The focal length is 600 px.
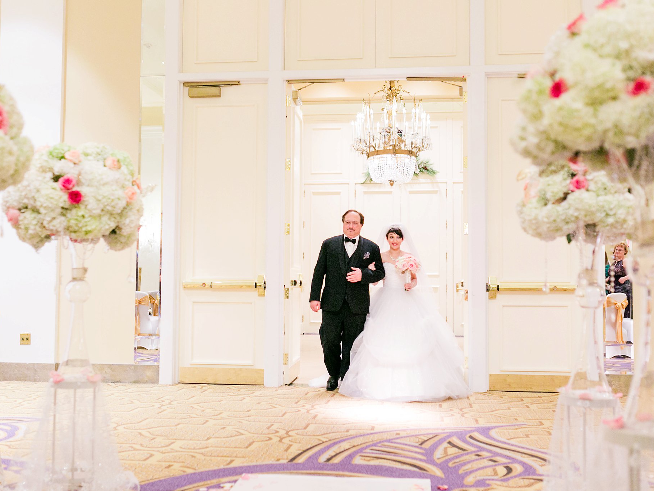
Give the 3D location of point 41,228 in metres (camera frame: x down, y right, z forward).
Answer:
(-0.08, -1.27, 2.66)

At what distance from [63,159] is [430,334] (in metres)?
3.78

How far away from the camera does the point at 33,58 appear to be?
6201 millimetres

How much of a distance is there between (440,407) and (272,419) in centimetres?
145

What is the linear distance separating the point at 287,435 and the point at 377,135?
6.24m

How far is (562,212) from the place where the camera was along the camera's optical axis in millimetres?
2357

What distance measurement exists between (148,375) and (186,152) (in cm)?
227

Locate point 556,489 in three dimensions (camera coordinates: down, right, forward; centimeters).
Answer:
(100, 94, 251)

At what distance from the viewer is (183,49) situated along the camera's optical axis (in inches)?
245

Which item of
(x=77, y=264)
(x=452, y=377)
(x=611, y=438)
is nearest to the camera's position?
(x=611, y=438)

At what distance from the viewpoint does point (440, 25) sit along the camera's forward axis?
19.6 ft

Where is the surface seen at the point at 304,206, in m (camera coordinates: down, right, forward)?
(-0.77, -0.44, 11.89)

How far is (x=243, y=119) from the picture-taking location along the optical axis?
6.13m

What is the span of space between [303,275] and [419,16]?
21.1 ft

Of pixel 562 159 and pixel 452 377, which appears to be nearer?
pixel 562 159

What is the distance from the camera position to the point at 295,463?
11.0 feet

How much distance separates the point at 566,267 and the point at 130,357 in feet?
14.4

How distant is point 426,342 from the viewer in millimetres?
5539

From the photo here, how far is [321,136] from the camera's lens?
469 inches

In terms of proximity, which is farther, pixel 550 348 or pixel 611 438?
pixel 550 348

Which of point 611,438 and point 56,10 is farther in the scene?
point 56,10

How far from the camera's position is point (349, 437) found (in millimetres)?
3951

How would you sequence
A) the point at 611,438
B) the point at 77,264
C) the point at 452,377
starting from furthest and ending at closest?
1. the point at 452,377
2. the point at 77,264
3. the point at 611,438
